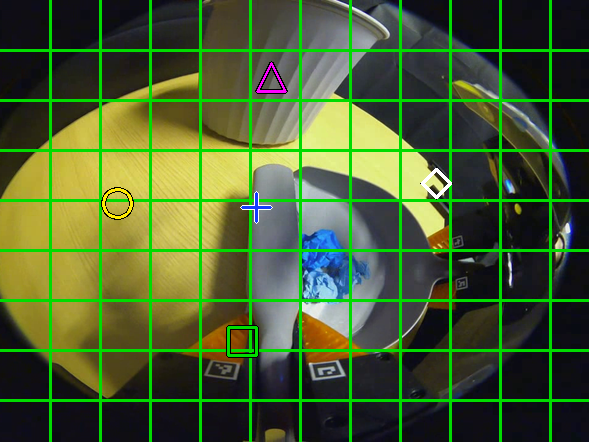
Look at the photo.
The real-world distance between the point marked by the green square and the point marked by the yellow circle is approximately 214 mm.
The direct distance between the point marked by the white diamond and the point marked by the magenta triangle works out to 535 mm.
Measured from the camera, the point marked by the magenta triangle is 154 mm away.
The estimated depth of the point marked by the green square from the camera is 93 mm.
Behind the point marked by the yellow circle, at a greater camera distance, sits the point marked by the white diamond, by 301 mm.
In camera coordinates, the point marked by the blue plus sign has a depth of 137 mm.
